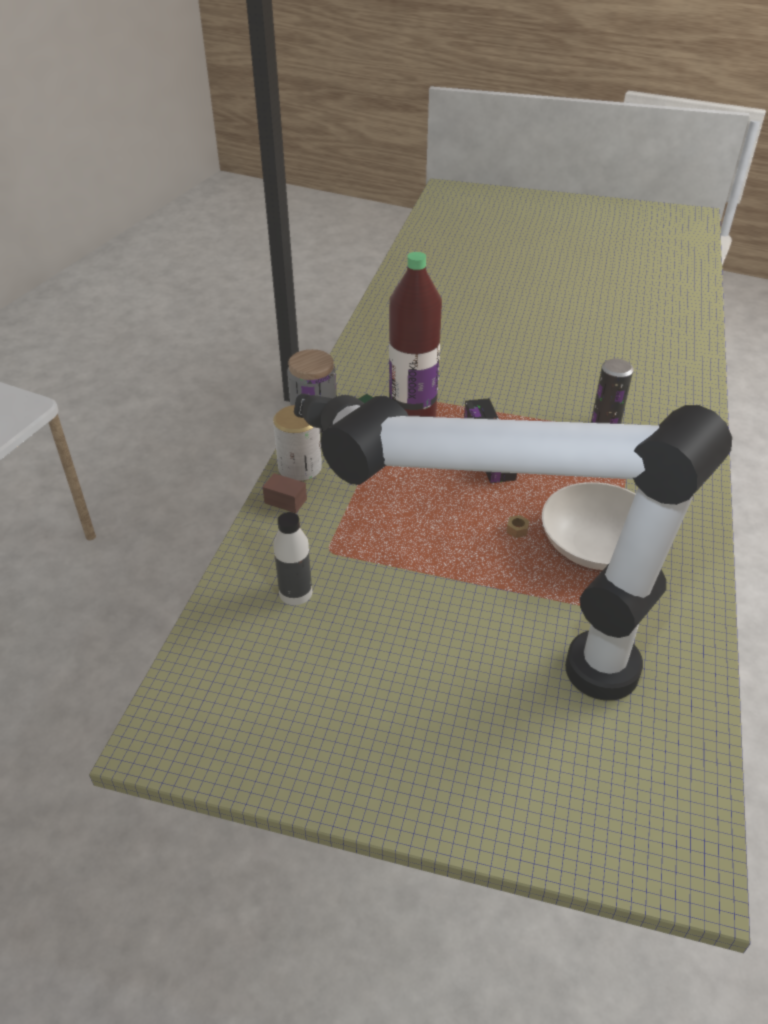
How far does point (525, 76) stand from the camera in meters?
3.519

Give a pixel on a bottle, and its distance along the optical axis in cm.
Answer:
(292, 560), 120.2 cm

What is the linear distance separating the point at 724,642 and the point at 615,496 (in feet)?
0.948

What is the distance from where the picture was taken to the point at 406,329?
1.440 meters

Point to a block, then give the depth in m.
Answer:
(284, 493), 1.390 m

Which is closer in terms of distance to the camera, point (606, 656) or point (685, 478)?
point (685, 478)

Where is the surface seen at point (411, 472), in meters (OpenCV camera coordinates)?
(0.047, -0.067, 1.483)

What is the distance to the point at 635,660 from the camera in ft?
3.763

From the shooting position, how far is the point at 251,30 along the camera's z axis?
7.189 ft

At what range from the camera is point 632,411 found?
1.612 metres

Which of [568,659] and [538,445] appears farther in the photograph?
[568,659]

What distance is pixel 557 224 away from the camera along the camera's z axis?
2.197m

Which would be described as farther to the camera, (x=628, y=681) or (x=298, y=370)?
(x=298, y=370)

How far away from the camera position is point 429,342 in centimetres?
146.2

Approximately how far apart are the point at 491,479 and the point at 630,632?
476 millimetres

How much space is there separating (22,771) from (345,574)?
42.70 inches

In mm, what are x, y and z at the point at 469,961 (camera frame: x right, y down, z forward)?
(161, 846, 1640)

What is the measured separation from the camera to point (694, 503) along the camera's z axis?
4.678 feet

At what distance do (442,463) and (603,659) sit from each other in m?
0.359
